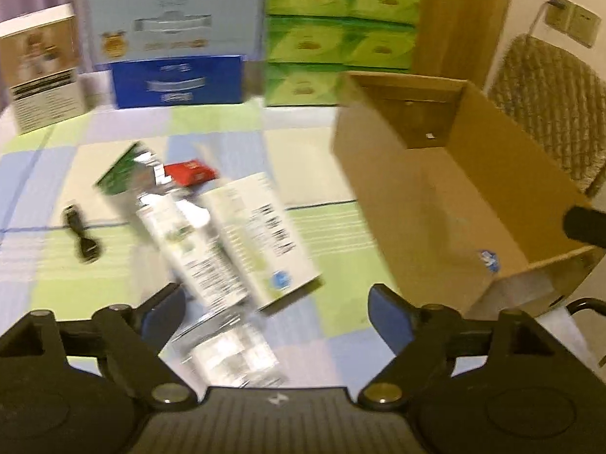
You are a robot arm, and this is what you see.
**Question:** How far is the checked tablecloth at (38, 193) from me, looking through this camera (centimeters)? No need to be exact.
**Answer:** 42 centimeters

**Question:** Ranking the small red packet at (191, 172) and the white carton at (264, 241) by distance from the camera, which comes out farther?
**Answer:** the small red packet

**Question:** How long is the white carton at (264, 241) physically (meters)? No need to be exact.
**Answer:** 0.12 meters

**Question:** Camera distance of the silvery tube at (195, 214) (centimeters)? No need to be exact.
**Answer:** 37 centimeters

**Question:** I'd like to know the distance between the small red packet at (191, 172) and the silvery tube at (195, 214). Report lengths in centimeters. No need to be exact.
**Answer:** 8 centimeters

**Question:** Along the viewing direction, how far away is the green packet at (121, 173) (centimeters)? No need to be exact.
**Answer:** 41 centimeters

